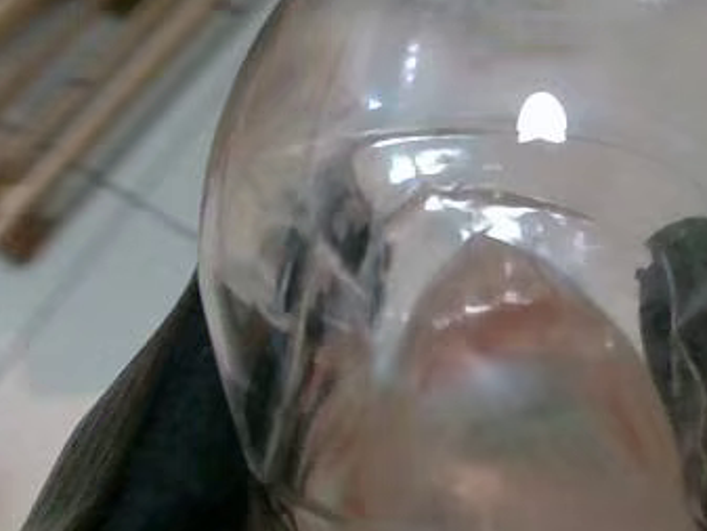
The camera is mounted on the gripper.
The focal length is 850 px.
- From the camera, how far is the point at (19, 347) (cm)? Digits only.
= 69.2
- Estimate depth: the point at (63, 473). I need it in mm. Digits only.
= 75
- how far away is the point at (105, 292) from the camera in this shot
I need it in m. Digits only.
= 0.703
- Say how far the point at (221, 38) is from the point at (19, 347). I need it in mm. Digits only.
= 306
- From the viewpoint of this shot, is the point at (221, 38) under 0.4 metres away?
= no
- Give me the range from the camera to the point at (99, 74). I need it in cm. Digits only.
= 72.2
